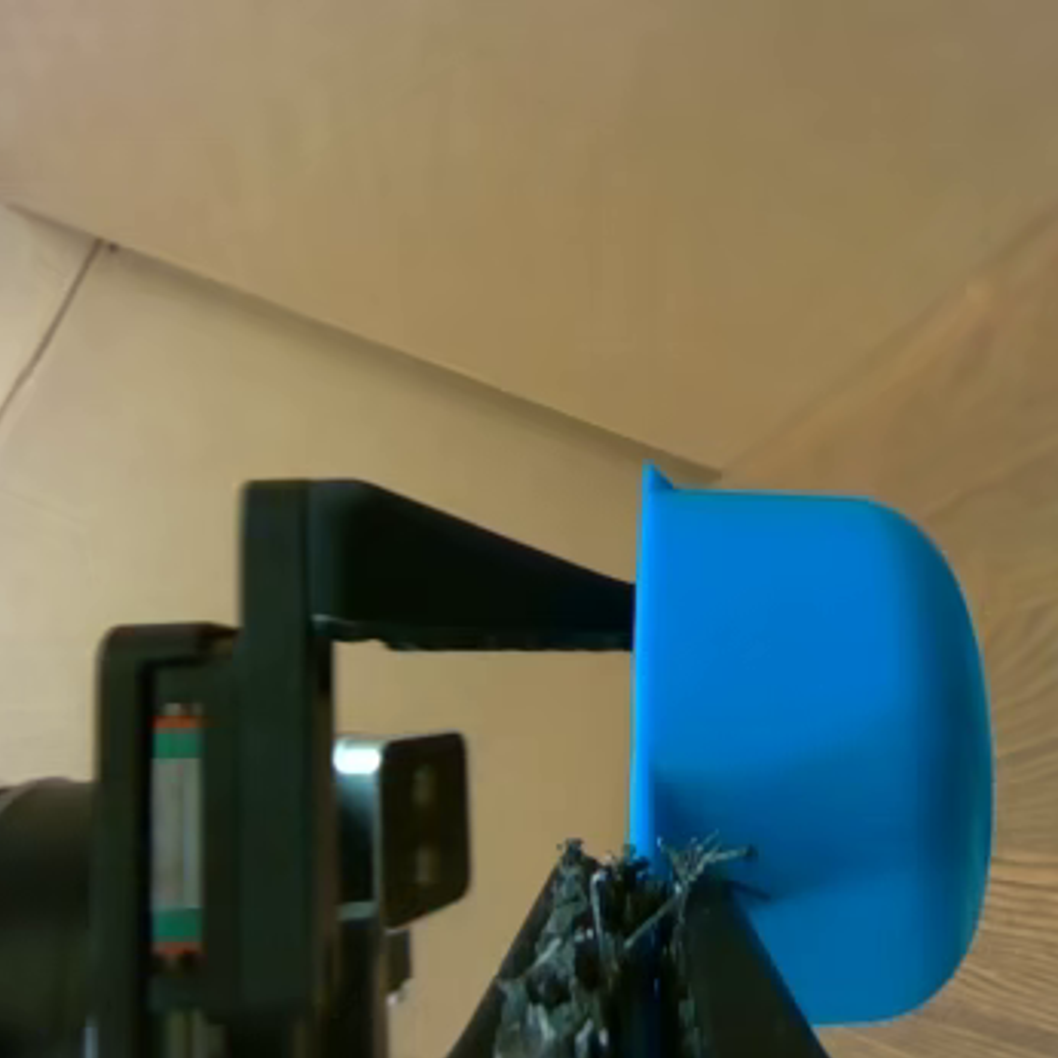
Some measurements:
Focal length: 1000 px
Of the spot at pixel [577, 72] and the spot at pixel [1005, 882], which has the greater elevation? spot at pixel [577, 72]
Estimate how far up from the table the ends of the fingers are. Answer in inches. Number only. 11.1
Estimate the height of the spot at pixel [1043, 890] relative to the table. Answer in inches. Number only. 0.0
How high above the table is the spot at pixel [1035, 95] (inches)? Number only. 2.6
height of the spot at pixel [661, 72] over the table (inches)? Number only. 9.6
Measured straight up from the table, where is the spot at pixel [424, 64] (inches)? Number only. 14.5
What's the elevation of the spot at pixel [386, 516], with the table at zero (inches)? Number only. 12.4
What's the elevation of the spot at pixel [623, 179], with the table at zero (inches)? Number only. 9.2
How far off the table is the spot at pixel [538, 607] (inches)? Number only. 11.5
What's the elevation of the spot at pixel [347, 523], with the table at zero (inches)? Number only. 12.6
